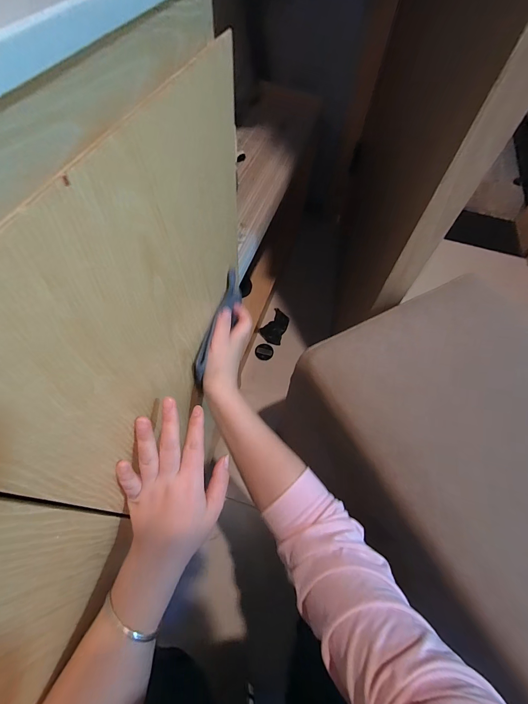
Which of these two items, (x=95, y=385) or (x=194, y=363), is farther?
(x=194, y=363)

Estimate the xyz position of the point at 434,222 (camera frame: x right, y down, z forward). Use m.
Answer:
(0.252, -0.191, 0.464)

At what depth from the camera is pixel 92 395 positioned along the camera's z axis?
0.712 feet

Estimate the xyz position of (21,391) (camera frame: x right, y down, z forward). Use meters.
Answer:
(-0.121, 0.020, 0.156)

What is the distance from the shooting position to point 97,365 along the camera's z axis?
0.699ft

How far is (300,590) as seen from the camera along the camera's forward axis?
0.336m

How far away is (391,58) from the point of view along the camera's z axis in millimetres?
954

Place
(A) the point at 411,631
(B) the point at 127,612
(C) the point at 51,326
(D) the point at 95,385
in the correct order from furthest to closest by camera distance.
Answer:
1. (B) the point at 127,612
2. (A) the point at 411,631
3. (D) the point at 95,385
4. (C) the point at 51,326

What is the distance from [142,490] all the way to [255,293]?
78.0 cm

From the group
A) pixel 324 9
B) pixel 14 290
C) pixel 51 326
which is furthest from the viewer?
pixel 324 9

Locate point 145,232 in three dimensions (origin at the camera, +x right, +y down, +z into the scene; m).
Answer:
(-0.085, -0.085, 0.223)

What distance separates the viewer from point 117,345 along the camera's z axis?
231 millimetres

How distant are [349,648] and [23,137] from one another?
41.5 centimetres

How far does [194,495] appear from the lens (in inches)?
12.46

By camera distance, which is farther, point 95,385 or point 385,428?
point 385,428

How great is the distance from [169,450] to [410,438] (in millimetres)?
324

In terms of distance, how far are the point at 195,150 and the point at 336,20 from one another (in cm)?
108.7

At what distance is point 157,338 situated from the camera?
11.50 inches

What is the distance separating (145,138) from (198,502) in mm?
314

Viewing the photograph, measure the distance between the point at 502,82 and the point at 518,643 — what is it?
1.969ft

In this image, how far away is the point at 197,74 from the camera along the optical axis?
232 millimetres

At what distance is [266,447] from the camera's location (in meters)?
0.402
